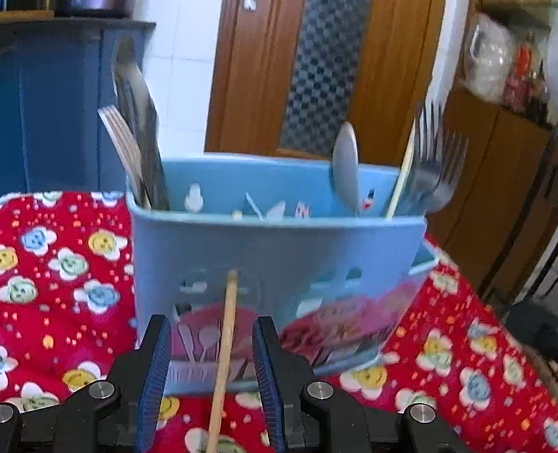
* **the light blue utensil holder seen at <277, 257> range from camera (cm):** 14.3
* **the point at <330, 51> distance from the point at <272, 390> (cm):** 134.5
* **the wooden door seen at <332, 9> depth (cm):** 110.7
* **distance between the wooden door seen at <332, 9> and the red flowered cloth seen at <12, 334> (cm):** 136.2
